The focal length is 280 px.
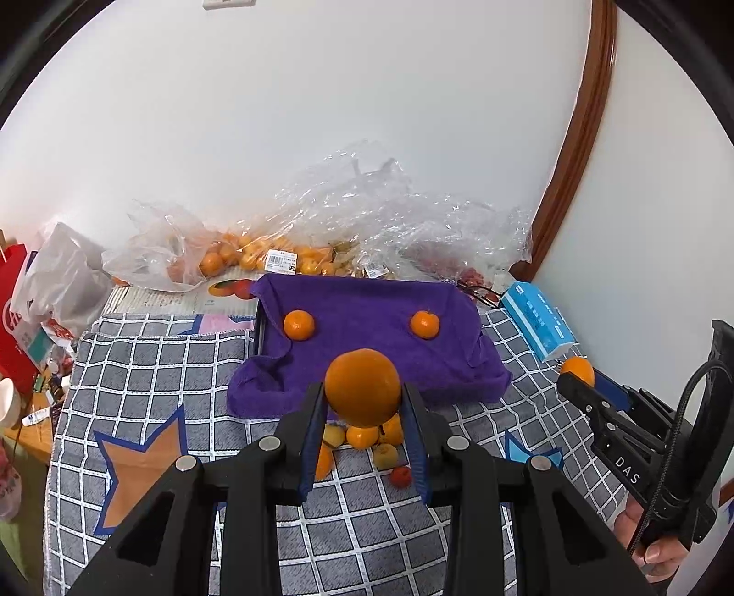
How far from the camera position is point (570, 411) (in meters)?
0.355

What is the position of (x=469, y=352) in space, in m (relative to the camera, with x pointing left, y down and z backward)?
(-0.160, 0.050, -0.399)

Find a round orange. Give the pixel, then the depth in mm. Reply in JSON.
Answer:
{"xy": [363, 388], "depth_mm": 105}

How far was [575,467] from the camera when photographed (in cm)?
27.8

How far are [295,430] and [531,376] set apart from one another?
1.407ft

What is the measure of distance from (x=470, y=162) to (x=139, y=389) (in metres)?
0.687

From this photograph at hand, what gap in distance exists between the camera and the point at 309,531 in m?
0.198

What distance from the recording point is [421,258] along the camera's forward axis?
1.526 ft

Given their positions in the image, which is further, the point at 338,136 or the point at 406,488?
the point at 338,136

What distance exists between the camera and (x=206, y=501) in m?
0.057

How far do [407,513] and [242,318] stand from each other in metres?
0.322

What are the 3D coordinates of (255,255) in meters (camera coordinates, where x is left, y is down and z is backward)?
(0.180, -0.106, -0.443)

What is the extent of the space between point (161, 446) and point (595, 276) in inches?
33.45

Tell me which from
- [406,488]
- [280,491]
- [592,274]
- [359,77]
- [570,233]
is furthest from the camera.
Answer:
[570,233]

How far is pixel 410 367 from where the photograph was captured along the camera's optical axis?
36.9cm

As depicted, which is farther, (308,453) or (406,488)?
(406,488)

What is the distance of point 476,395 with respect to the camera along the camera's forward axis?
0.338m

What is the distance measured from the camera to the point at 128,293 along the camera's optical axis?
0.350 meters
